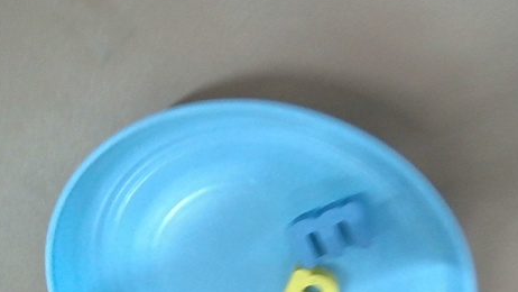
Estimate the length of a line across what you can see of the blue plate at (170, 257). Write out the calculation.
Physical size ≈ 18.8 cm
Edges: (46, 260), (468, 252)
Size in pixels = √((468 − 46)² + (260 − 252)²) = 422 px
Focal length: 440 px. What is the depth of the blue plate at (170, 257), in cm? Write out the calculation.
Depth = focal length × physical size / size in pixels = 440 × 18.8 / 422 = 19.6 cm
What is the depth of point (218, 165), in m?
0.19
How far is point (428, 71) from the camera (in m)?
0.17
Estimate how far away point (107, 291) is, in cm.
21.9
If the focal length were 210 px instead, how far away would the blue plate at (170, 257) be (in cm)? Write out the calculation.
Depth = focal length × physical size / size in pixels = 210 × 18.8 / 422 = 9.4 cm
